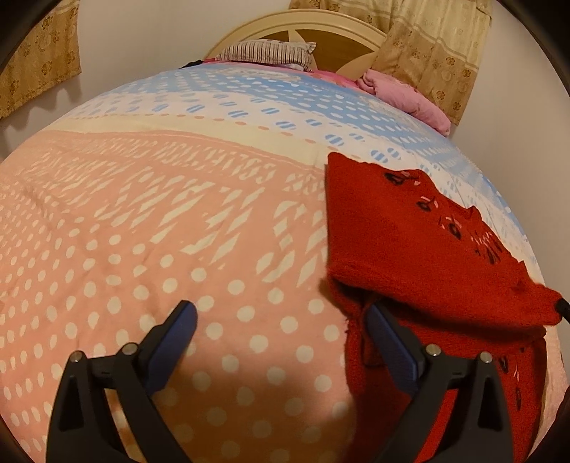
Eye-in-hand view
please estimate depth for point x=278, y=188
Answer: about 187 millimetres
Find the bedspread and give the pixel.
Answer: x=142, y=232
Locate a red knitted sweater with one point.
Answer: x=409, y=249
